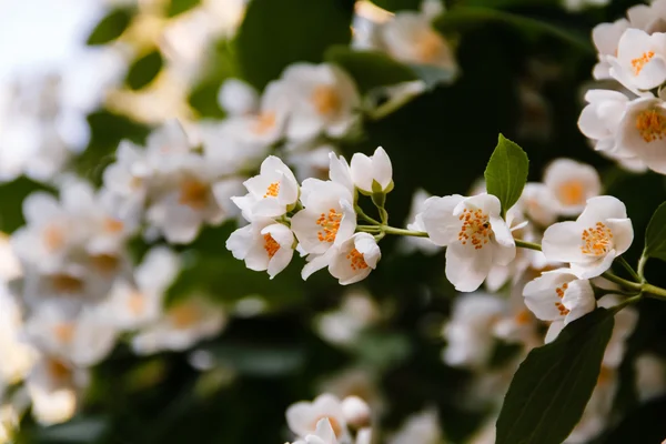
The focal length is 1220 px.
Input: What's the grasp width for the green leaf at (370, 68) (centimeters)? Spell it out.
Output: Two centimetres
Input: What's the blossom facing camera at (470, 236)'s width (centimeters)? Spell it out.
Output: Three centimetres
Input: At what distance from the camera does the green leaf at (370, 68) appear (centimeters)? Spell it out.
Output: Fifty-six centimetres
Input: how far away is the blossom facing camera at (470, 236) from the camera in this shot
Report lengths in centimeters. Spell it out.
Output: Thirty-eight centimetres
